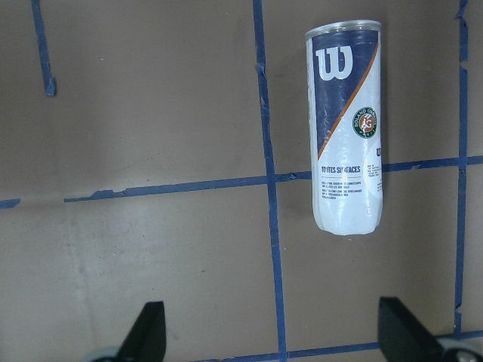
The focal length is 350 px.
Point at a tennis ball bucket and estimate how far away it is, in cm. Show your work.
Location: (345, 127)
Edges: (343, 22), (345, 235)
Size in the image = √((345 - 343)² + (235 - 22)²) = 213 px
True size ≈ 21.2 cm
Distance = focal length · true size / size in the image = 350 · 21.2 / 213 = 34.8 cm
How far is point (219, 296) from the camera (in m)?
0.447
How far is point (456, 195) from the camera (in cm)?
43.7
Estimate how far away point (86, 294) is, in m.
0.439
